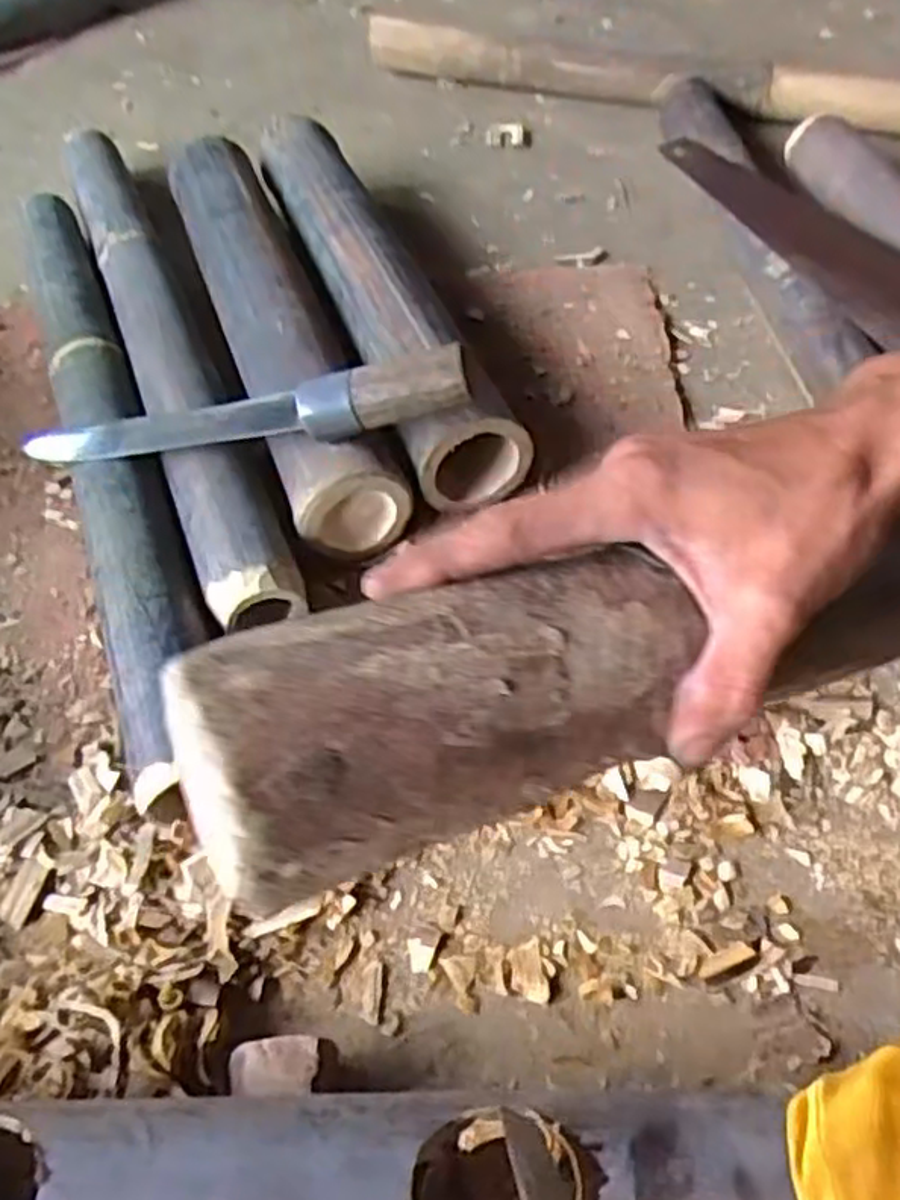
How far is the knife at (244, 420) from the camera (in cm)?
61.5
